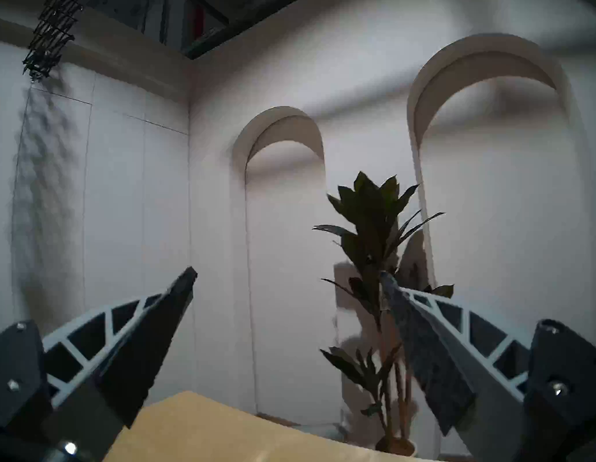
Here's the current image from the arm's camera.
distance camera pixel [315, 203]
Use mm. 1863 millimetres.
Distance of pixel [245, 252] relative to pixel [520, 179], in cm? 178.0 centimetres.
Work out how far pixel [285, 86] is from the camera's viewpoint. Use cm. 180.5 centimetres.
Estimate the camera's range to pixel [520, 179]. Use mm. 1259 millimetres.
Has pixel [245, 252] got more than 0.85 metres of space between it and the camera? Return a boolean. True
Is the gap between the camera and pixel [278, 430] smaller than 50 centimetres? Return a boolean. False
